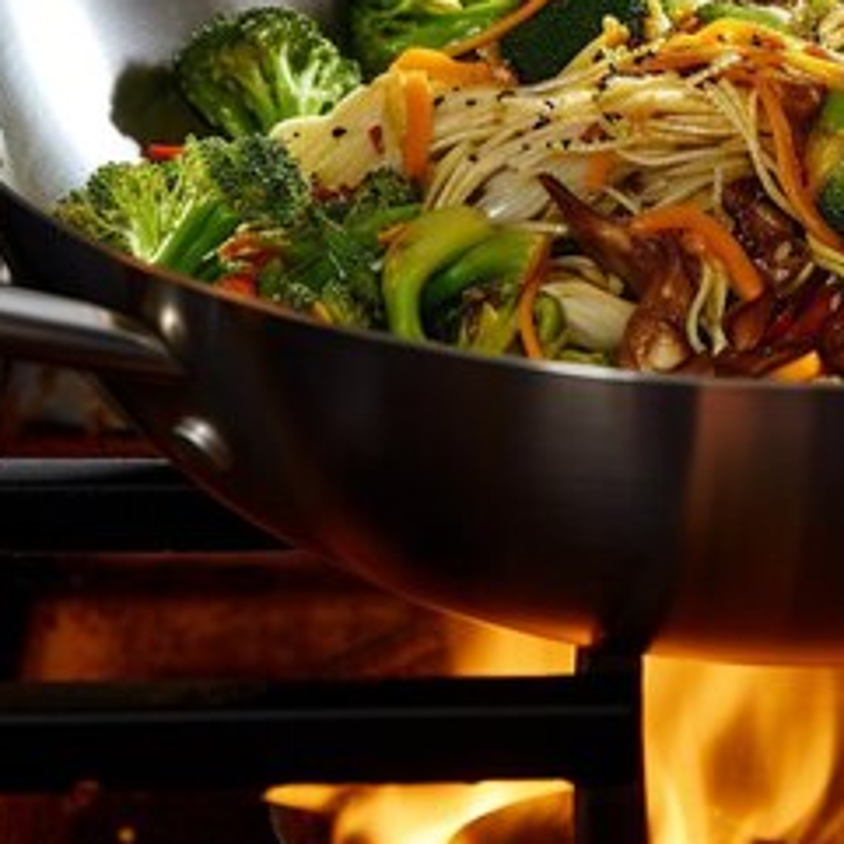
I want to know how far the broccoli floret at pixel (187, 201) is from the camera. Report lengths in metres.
about 0.822 m
